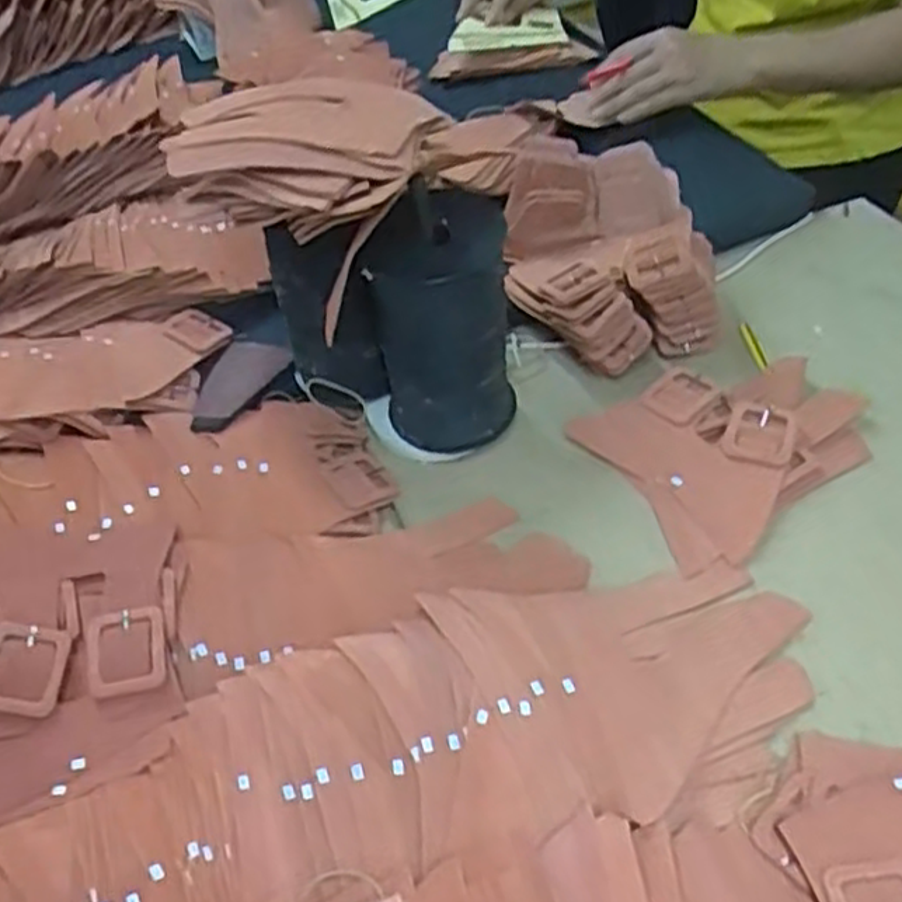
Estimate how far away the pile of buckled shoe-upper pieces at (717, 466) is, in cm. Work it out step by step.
Endpoints: (675, 559), (865, 401)
Physical span ≈ 17.9 cm
Span in pixels = √((865 − 675)² + (559 − 401)²) = 247 px
Focal length ≈ 940 px
Distance from the camera = focal length × physical span / span in pixels = 940 × 17.9 / 247 = 68.1 cm
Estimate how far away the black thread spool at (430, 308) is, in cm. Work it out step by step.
Endpoints: (429, 190), (445, 460)
Physical span ≈ 19.4 cm
Span in pixels = √((445 − 429)² + (460 − 190)²) = 270 px
Distance from the camera = focal length × physical span / span in pixels = 940 × 19.4 / 270 = 67.5 cm
